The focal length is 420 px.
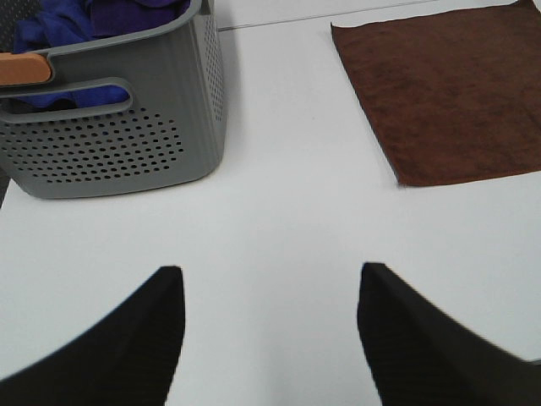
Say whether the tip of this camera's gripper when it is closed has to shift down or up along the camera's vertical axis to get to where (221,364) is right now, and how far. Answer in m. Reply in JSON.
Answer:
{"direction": "down", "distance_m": 0.119}

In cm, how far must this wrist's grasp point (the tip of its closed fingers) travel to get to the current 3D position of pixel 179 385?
26.8

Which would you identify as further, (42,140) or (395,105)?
(395,105)

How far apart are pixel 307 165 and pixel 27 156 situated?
29.2 cm

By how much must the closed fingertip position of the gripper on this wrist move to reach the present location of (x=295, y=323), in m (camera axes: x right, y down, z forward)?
(0.023, 0.090, 0.247)

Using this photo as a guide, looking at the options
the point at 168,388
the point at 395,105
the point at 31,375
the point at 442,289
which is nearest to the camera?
the point at 31,375

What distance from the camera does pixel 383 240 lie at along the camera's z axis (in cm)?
41.4

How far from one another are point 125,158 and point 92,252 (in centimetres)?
10.3

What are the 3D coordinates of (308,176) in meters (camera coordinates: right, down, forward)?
(0.045, -0.009, 0.477)

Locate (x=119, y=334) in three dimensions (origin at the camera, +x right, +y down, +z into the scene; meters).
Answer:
(-0.029, 0.029, 0.082)

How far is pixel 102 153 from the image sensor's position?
418 mm

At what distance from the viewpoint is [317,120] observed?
0.536 m

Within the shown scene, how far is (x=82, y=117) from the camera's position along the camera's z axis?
1.229ft

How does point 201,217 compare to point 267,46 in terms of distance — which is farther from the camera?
point 267,46

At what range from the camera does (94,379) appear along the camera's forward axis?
0.218ft

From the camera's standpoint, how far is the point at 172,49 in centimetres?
34.5

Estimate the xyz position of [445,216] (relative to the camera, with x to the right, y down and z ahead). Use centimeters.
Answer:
(18.0, 3.3, 42.6)

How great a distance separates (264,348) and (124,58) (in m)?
0.265

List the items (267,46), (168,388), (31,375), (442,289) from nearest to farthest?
(31,375), (168,388), (442,289), (267,46)

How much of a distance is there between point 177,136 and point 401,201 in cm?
24.4

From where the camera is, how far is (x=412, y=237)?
16.31 inches

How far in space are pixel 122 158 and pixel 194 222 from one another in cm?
10.0

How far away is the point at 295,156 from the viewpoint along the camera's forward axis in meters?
0.498

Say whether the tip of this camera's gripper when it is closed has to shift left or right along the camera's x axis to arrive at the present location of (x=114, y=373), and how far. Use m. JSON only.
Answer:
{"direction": "left", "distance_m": 0.026}

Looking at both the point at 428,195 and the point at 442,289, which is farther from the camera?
the point at 428,195

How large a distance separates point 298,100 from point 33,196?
34.8 centimetres

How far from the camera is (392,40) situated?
63.6 cm
